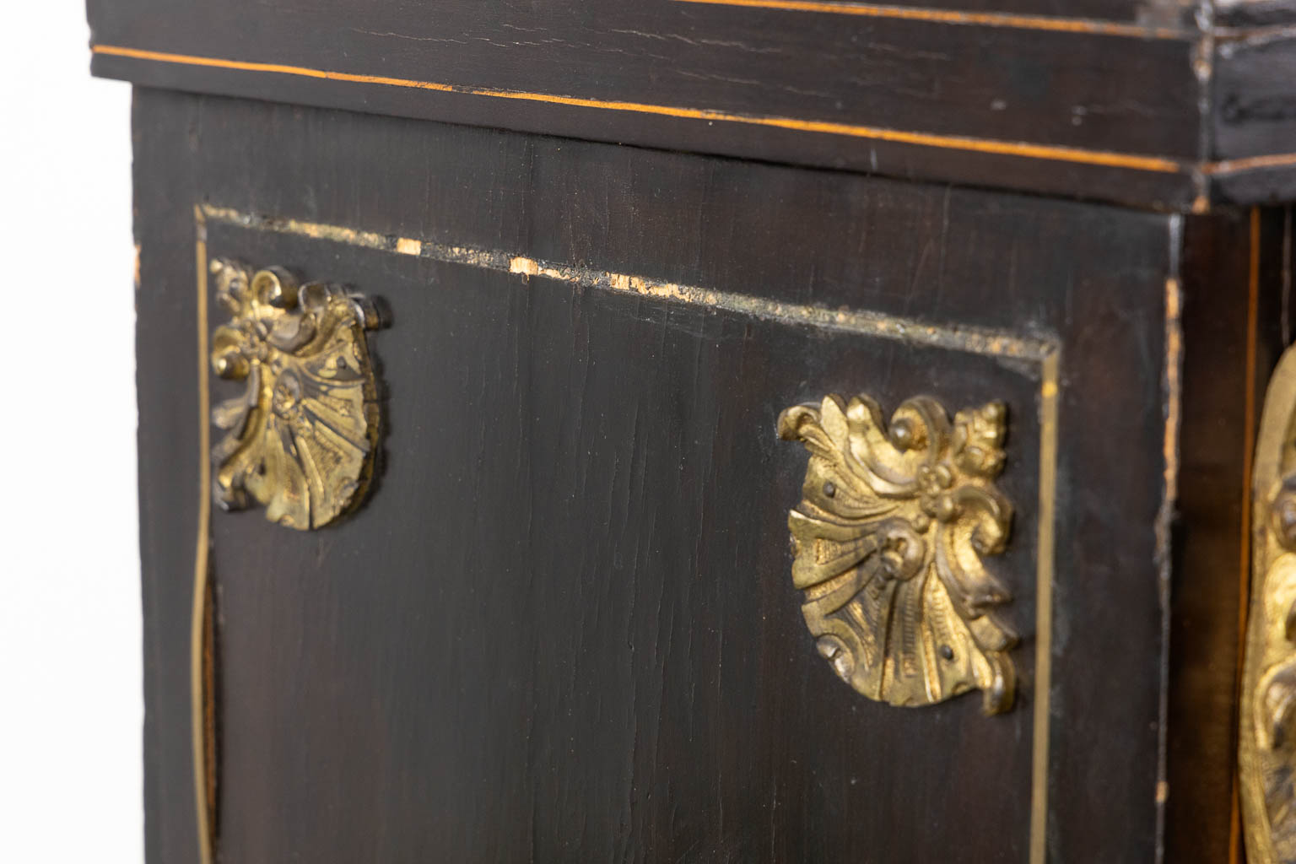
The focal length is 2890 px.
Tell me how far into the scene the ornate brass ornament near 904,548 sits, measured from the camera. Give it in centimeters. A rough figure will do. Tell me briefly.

49 cm, roughly.

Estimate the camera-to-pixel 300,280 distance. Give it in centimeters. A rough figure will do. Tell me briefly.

Its depth is about 62 cm.

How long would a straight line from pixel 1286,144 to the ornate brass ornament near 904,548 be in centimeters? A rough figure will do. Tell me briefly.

10 cm or so.

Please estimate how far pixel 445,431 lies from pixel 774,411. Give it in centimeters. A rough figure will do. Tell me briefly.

Somewhere around 10 cm.

